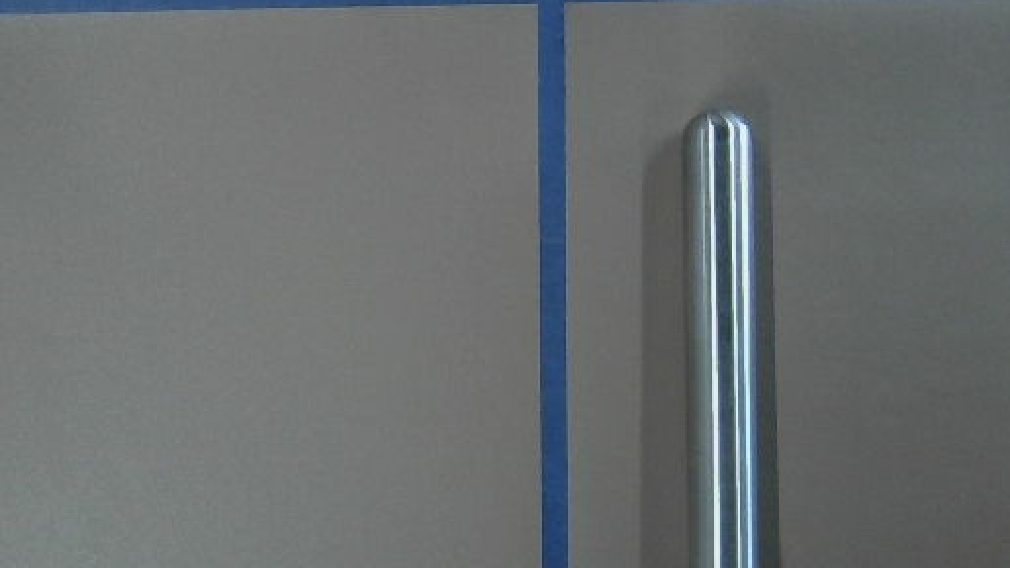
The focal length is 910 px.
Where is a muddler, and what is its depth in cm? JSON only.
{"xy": [727, 408], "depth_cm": 32.5}
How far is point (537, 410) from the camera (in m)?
0.347
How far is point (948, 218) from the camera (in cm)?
34.0
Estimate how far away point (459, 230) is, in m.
0.344
